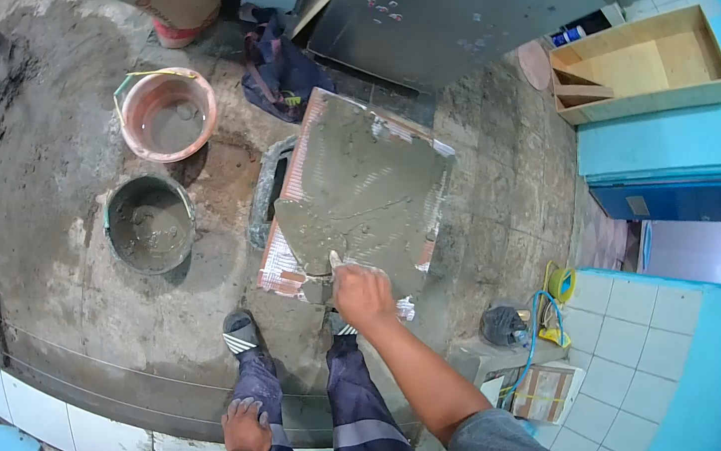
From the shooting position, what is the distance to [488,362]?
1264 millimetres

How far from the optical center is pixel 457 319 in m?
1.40

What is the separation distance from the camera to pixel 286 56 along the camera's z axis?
2.525ft

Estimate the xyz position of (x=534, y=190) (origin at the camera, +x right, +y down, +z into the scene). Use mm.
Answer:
(1054, -193, 1631)

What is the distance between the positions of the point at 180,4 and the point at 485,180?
1465 millimetres

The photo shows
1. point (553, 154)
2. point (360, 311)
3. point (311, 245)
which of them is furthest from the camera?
point (553, 154)

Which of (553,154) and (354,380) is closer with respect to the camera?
(354,380)

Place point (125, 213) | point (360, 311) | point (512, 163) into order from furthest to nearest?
1. point (512, 163)
2. point (125, 213)
3. point (360, 311)

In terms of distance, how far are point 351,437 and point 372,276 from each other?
460mm

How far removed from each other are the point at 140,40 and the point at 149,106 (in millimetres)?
339

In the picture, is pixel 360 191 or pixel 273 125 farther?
pixel 273 125

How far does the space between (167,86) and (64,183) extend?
527 millimetres

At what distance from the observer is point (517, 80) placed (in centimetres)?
158.5

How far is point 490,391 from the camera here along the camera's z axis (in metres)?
1.43

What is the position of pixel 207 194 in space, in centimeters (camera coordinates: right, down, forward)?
(-50.7, -10.1, 93.5)

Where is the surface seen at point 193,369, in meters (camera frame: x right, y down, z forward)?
(-0.589, 0.539, 0.919)

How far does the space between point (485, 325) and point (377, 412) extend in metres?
0.95

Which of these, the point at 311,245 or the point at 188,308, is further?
the point at 188,308

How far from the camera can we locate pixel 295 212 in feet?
1.78

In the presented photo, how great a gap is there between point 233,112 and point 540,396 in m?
2.21

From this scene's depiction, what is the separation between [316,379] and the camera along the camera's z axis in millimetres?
1104

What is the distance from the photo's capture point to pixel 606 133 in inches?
61.11

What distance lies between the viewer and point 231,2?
2.635 feet
